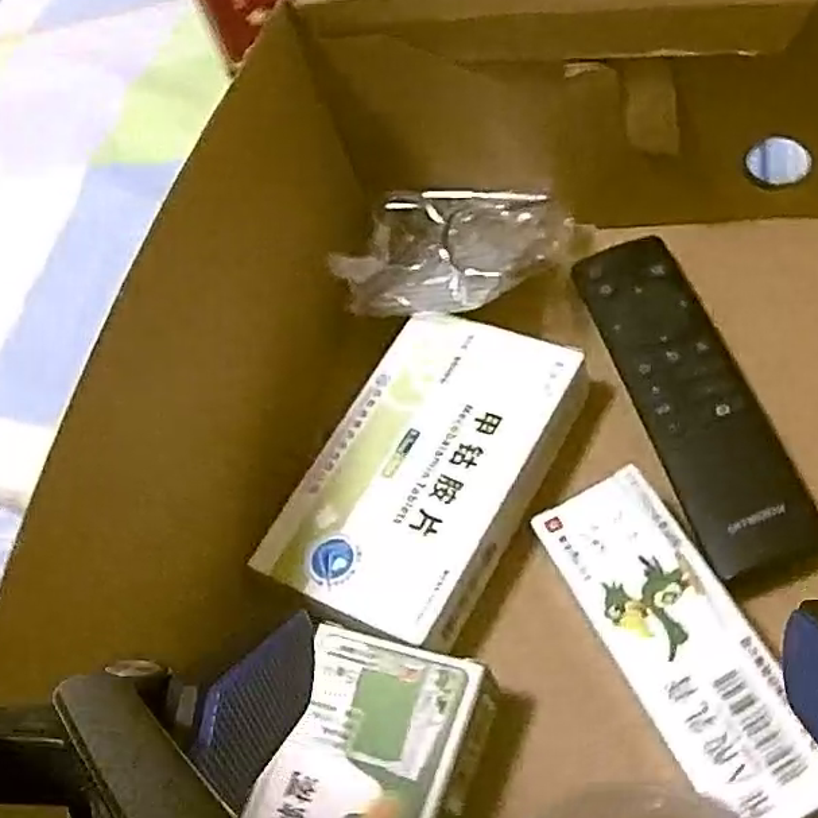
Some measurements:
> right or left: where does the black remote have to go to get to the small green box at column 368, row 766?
left
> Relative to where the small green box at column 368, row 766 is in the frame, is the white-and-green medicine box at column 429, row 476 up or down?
up
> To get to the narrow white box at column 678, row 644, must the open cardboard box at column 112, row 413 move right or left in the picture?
right
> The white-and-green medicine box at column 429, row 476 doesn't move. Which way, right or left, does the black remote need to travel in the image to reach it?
left
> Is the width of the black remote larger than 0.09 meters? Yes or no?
No.
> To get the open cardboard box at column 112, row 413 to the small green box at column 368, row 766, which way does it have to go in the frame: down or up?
down
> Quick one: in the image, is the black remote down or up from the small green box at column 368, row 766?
up
